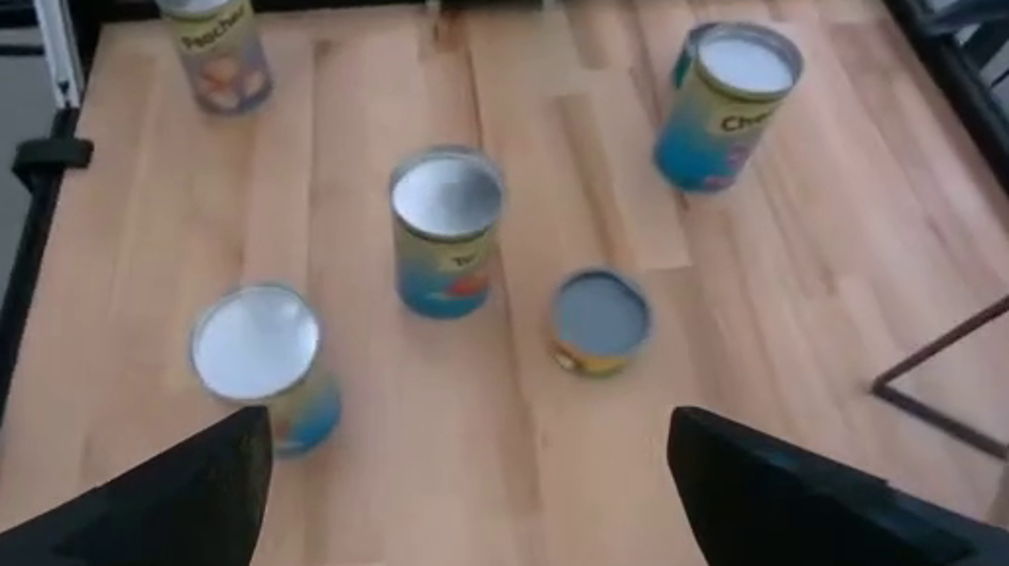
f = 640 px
**Question:** Is the blue-labelled can at (x=742, y=79) more than 0.029 m wide, edge to edge?
(1) Yes
(2) No
**Answer:** (1) Yes

**Question:** Give the depth of the blue-labelled can at (x=742, y=79) relative to the camera.
(1) 0.589 m
(2) 0.408 m
(3) 0.283 m
**Answer:** (2) 0.408 m

